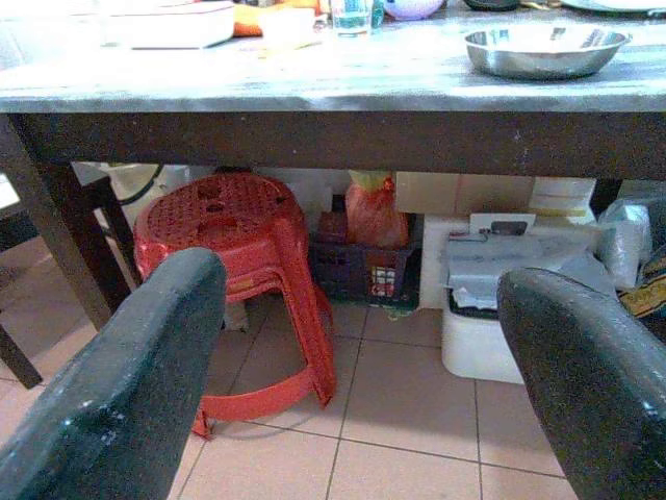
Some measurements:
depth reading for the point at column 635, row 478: 60 mm
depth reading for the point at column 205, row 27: 685 mm
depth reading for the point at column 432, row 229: 1013 mm
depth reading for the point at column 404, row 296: 1178 mm
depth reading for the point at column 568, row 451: 74 mm
